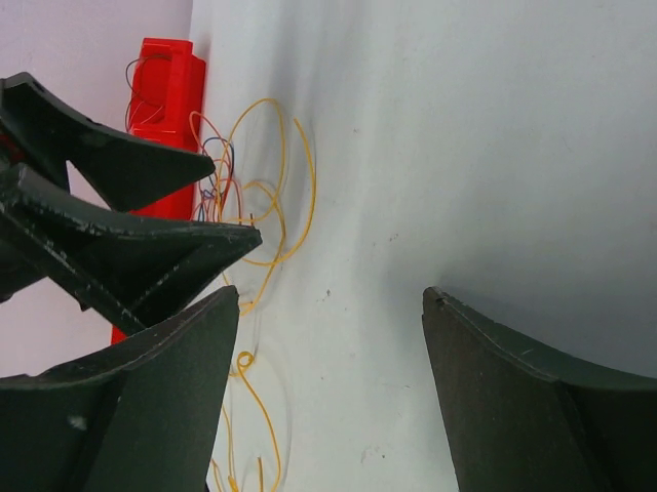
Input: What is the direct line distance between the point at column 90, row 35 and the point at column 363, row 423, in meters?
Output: approx. 0.752 m
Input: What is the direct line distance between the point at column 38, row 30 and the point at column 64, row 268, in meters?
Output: approx. 0.666 m
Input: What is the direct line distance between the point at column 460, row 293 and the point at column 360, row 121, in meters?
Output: approx. 0.106 m
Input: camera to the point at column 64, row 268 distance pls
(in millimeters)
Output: approx. 162 mm
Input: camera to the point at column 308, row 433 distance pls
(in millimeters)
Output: approx. 223 mm
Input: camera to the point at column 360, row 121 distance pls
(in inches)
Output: approx. 8.0 in
